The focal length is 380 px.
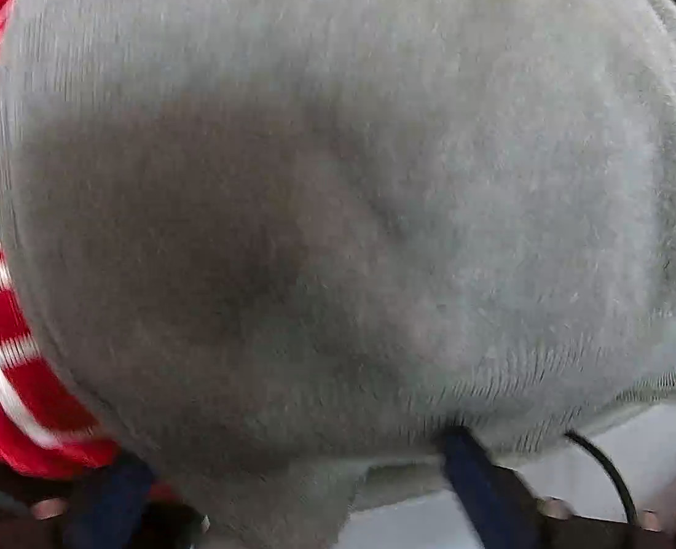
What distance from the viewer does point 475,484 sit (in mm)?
80

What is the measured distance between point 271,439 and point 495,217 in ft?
0.28

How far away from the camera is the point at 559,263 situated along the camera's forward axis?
0.09 meters

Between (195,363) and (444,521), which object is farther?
(444,521)

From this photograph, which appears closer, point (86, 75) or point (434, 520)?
point (86, 75)

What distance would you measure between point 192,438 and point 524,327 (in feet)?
0.34

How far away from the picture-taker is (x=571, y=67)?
8.8 centimetres

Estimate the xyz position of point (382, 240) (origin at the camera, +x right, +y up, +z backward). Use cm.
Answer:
(1.2, 0.9, -9.9)

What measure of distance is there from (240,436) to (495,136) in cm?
10.7

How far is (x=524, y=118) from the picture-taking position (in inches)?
3.30

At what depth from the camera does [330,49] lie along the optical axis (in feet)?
0.29

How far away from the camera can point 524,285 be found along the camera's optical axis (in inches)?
3.68

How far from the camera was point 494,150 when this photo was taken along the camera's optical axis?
0.08m

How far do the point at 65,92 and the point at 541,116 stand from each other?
133 millimetres

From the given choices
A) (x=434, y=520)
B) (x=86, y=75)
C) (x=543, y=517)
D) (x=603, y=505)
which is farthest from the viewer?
(x=603, y=505)

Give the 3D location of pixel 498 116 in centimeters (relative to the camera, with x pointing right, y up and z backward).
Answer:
(3.9, 3.9, -8.1)

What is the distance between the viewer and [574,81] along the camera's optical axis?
0.09 m
